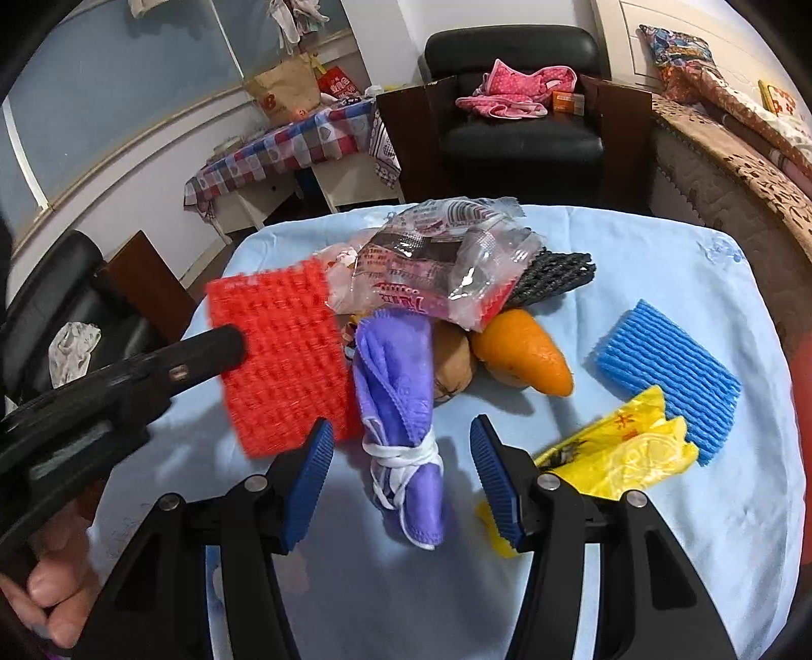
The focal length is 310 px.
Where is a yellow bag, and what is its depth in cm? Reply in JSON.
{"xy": [633, 448], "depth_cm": 9.0}
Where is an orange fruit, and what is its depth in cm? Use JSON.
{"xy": [514, 347], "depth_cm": 12.8}
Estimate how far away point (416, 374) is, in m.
0.123
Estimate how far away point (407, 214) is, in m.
0.140
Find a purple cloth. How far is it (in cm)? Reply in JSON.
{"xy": [393, 367], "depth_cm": 12.5}
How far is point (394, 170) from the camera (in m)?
1.006
